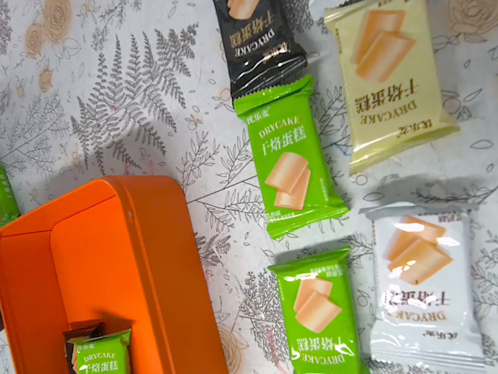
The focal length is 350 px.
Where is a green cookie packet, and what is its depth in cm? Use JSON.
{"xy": [316, 296], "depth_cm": 20.7}
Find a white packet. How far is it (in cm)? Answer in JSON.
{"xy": [425, 330], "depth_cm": 18.3}
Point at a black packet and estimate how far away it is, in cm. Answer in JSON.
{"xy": [264, 55], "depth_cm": 20.6}
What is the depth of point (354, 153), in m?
0.190
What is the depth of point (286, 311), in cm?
21.8
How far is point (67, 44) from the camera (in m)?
0.315
